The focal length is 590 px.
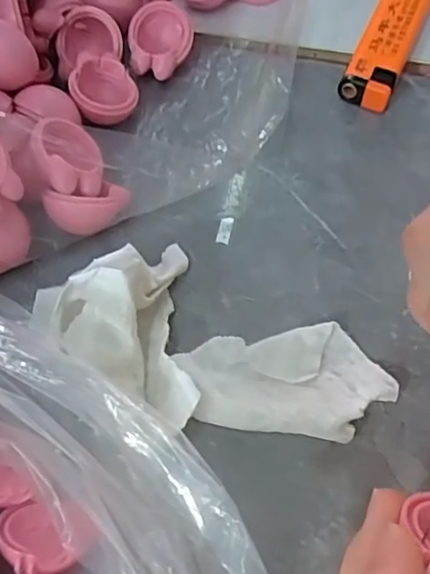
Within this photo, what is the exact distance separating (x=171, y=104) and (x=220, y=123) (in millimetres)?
25

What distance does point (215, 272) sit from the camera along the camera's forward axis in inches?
9.47

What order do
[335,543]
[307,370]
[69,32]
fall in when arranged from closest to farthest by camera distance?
1. [335,543]
2. [307,370]
3. [69,32]

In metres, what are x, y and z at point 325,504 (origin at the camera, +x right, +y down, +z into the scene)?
(0.038, 0.075, 0.196)

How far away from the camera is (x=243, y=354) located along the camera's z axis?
0.718 ft

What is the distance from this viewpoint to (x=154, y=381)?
21.3 cm

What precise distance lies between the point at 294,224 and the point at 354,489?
0.110 metres

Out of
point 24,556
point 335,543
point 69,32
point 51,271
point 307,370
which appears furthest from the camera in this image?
point 69,32

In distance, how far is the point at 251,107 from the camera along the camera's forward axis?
0.912ft

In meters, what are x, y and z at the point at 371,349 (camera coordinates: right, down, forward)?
(0.059, 0.024, 0.222)

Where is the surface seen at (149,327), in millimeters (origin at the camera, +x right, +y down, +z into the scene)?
(-25, 16, 226)

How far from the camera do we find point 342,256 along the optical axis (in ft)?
0.798

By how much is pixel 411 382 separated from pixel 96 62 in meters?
0.190

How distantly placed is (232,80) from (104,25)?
0.205 feet

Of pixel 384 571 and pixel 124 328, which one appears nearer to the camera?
pixel 384 571

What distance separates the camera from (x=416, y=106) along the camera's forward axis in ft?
0.924

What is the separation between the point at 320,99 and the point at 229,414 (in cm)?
15.9

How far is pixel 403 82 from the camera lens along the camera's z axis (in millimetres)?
288

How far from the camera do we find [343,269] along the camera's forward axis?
240mm

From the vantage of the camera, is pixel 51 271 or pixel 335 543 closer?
pixel 335 543

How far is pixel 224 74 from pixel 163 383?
158 mm

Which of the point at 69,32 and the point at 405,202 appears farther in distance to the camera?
the point at 69,32

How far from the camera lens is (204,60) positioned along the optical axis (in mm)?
292
